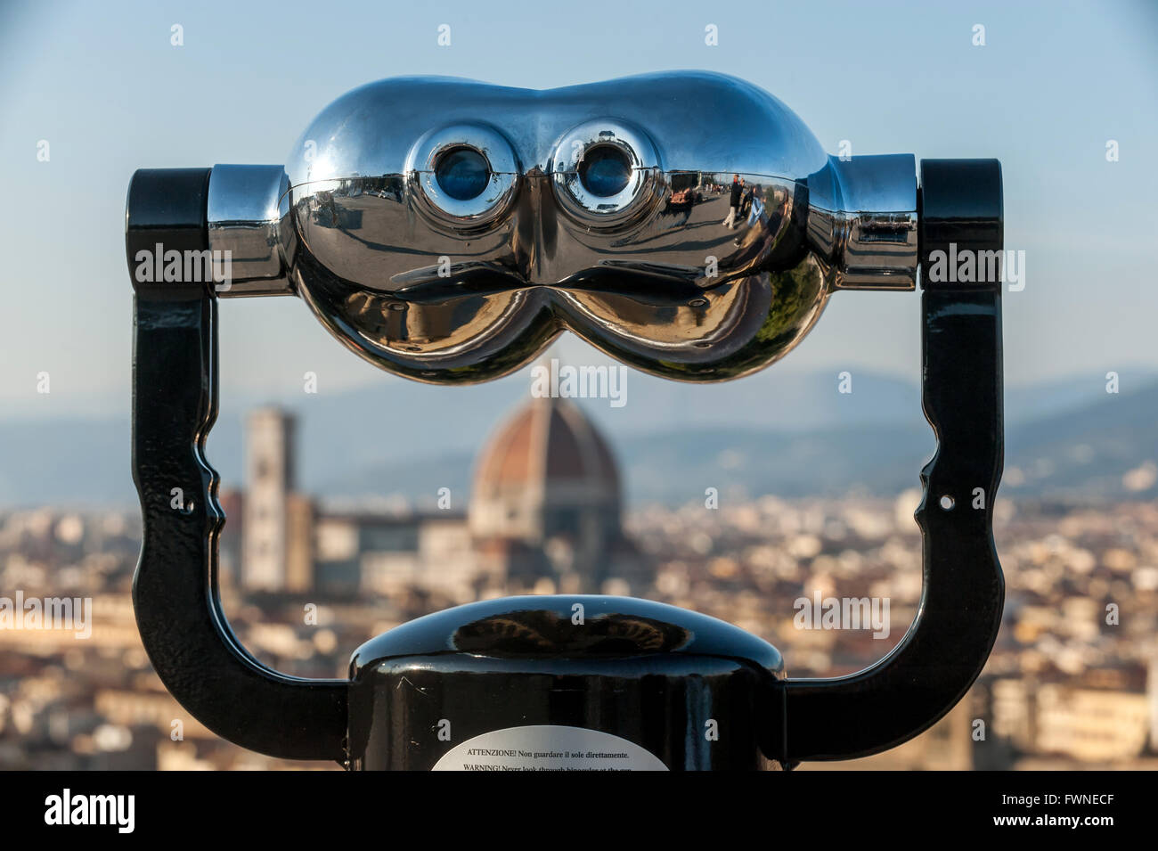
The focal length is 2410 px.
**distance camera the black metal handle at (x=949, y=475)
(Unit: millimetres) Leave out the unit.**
1159

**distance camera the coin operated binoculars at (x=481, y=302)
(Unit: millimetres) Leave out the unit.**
1150

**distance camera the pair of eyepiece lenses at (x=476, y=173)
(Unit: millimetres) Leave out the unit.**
1107

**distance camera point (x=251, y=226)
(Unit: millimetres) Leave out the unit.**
1174

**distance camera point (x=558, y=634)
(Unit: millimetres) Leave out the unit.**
1103

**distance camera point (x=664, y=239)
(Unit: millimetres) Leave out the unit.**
1111

